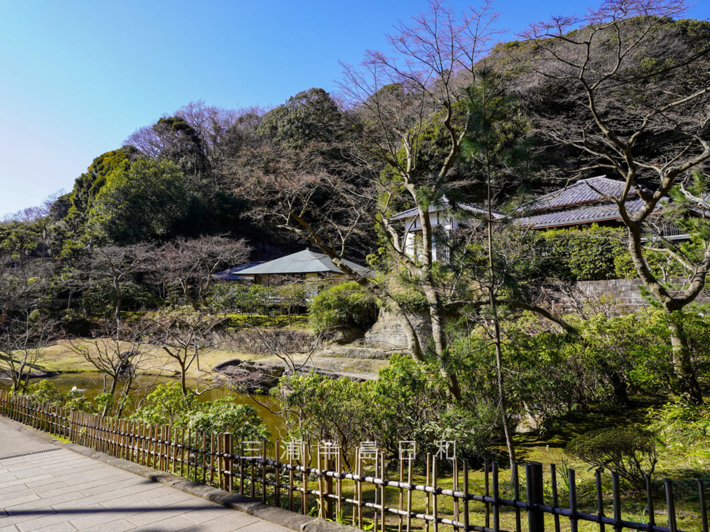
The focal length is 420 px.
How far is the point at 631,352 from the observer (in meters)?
5.61

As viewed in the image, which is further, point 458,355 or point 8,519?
point 458,355

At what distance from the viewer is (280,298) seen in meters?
20.0

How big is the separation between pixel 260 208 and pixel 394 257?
4.37 metres

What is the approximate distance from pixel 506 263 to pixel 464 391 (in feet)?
7.88

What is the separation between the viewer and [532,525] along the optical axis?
2.42 metres

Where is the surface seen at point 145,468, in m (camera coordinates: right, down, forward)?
(-2.27, 2.20, 4.50)

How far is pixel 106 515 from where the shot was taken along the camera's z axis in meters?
3.35

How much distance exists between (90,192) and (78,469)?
29.4 meters

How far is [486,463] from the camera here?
2.53 m

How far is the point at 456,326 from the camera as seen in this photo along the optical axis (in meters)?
5.45

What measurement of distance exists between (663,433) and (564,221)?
1207 centimetres

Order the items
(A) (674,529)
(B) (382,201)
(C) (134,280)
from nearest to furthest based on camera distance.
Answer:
(A) (674,529)
(B) (382,201)
(C) (134,280)

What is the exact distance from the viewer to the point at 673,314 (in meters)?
5.40

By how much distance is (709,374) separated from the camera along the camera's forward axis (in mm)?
5695

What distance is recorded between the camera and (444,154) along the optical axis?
59.7 feet

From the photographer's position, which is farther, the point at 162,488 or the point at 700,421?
the point at 700,421

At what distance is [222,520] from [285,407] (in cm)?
229

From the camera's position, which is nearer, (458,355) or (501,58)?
(458,355)

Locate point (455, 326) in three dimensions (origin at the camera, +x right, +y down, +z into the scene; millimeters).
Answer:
(1299, 787, 5443)

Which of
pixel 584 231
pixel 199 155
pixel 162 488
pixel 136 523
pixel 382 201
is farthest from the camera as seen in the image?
pixel 199 155

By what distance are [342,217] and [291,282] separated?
4541mm

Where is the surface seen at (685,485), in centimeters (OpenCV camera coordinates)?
(285, 190, 367)
